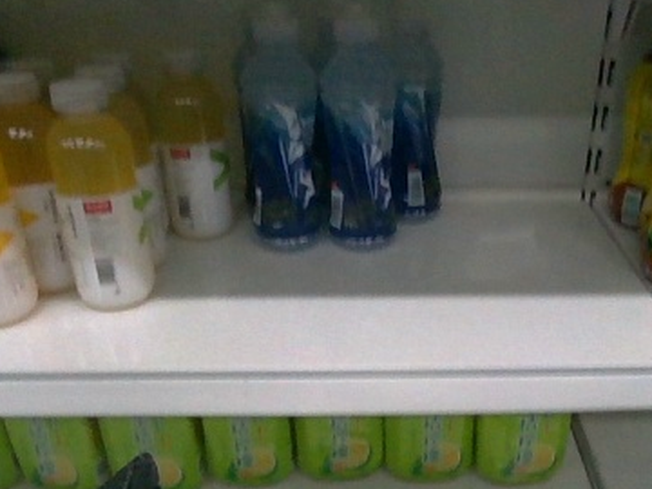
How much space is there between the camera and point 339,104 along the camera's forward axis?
0.673 metres

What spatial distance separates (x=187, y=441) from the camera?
746 mm

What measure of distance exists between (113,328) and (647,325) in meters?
0.440

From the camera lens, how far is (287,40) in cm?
66.7

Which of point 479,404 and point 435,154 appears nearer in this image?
point 479,404

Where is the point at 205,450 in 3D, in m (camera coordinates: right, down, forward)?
(-0.128, 0.220, 0.769)

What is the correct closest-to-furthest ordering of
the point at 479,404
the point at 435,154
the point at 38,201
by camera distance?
the point at 479,404 < the point at 38,201 < the point at 435,154

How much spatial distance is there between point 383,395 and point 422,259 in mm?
196

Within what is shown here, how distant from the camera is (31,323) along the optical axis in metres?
0.614

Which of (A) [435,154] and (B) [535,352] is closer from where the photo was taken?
(B) [535,352]

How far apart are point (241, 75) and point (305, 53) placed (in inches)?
2.42

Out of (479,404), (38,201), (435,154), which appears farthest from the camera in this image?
(435,154)

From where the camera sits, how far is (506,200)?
2.695 feet

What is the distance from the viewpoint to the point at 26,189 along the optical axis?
61.8 cm

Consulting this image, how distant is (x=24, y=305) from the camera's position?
61.5 cm

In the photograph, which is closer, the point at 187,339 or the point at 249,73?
the point at 187,339

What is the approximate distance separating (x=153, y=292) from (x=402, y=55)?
322 millimetres

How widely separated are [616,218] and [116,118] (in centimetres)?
51.0

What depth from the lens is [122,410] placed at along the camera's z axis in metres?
0.550

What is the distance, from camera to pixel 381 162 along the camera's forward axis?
2.278 ft

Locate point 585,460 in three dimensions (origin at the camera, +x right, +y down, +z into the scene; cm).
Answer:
(29.9, 24.9, 79.3)

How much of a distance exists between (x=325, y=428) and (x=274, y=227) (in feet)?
0.703

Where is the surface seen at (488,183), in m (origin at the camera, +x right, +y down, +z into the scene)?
(0.188, -0.070, 0.831)
